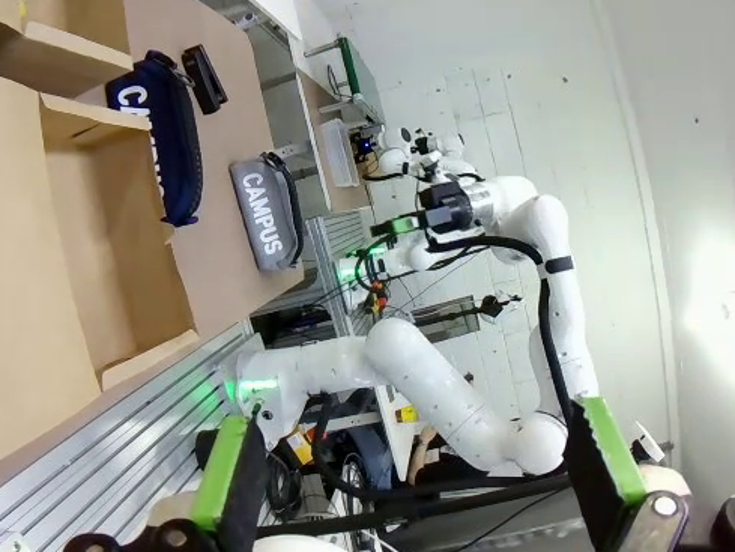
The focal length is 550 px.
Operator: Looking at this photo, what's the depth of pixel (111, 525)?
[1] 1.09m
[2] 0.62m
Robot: [2] 0.62m
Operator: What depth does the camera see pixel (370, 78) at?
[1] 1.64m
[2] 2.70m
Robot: [2] 2.70m
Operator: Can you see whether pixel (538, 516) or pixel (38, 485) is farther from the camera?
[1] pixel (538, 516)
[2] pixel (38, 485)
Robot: [1] pixel (538, 516)
